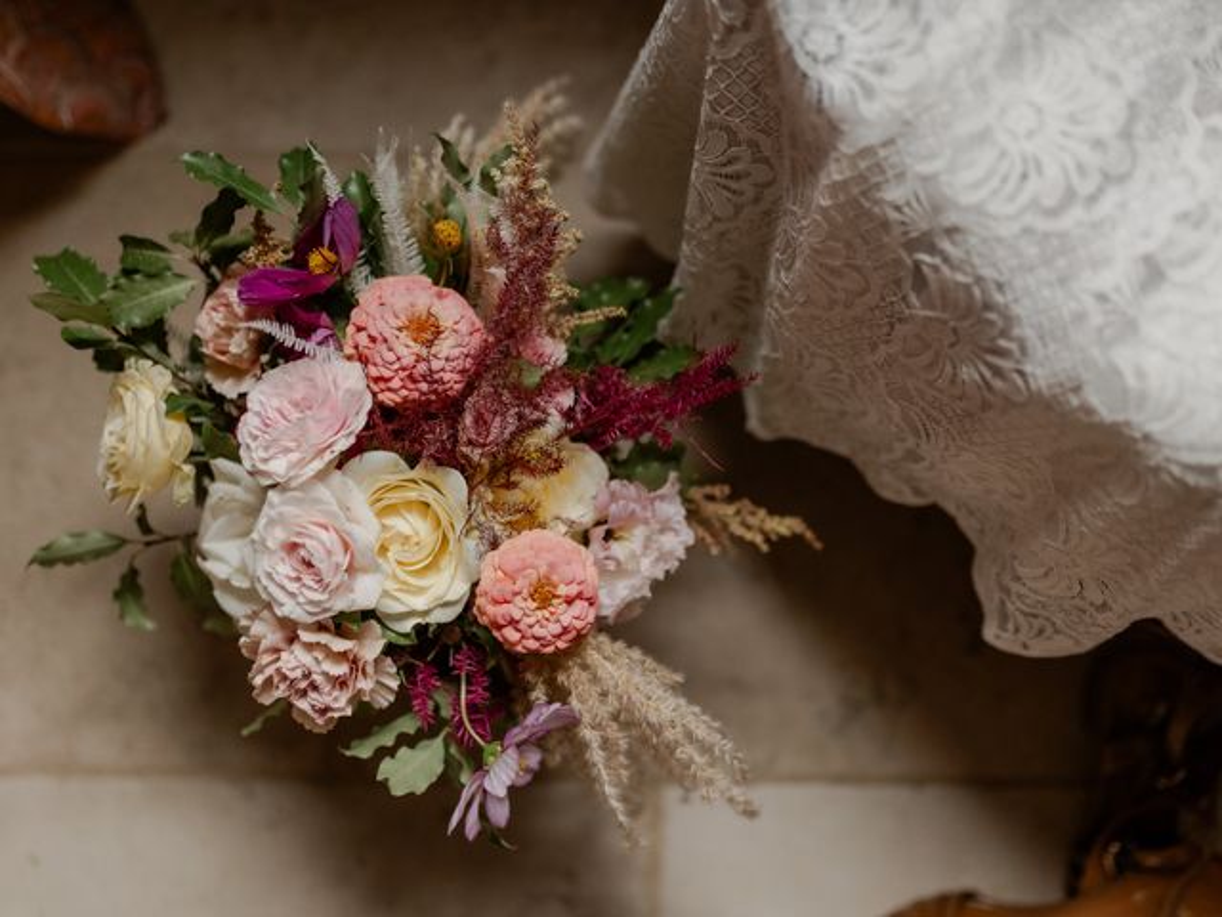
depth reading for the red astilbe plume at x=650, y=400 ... 885 millimetres.
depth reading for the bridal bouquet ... 897 millimetres.
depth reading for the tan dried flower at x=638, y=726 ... 917 millimetres.
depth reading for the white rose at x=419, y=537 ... 872 millimetres.
